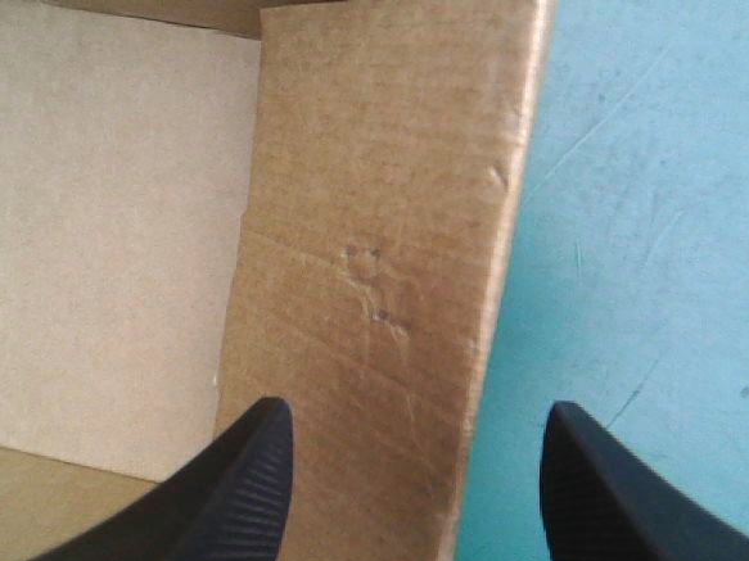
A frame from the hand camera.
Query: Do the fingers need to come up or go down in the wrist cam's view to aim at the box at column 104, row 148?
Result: Up
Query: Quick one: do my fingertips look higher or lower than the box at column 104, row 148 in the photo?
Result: Lower
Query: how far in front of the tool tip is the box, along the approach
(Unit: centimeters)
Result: Approx. 13.7 cm
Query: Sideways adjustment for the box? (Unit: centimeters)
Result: 11.5 cm left
